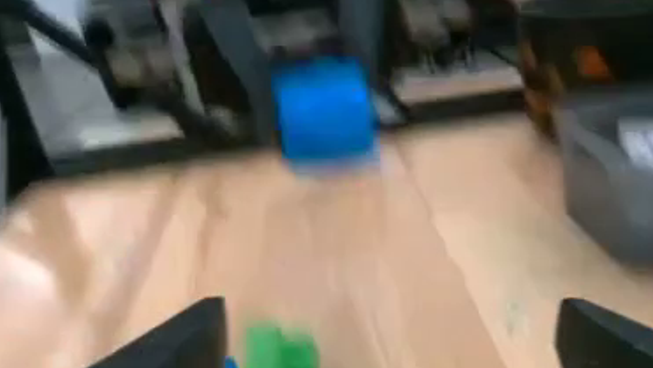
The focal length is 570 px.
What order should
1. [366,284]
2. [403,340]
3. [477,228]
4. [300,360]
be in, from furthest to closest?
[477,228] > [366,284] > [403,340] > [300,360]

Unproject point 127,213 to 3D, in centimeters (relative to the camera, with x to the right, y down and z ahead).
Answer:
(-19.2, 3.0, 55.6)

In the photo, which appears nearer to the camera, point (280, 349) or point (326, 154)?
point (326, 154)

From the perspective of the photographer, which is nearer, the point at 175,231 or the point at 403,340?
the point at 403,340

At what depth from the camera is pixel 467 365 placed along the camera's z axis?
1.001 feet

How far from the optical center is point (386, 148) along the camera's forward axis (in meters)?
0.62

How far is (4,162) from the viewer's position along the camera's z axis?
1.996ft

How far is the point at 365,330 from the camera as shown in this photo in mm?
347

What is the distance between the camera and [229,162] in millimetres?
642

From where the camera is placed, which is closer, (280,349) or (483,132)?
(280,349)

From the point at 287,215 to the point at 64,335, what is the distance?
20.3 cm

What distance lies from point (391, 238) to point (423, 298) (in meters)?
0.09

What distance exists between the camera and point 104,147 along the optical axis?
0.69 meters

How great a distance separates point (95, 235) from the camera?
521mm

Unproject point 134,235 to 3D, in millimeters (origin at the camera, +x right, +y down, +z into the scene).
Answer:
(-170, 46, 511)

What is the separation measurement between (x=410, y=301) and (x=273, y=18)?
0.20m

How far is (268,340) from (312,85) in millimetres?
159

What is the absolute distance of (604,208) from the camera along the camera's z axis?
37.8 cm

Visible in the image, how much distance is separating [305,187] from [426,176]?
4.60 inches

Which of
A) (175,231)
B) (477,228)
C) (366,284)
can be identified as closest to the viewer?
(366,284)

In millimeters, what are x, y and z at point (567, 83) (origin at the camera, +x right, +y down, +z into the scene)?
(218, -90, 519)

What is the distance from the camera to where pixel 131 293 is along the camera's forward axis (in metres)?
0.42

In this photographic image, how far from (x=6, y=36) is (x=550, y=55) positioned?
1.766 feet
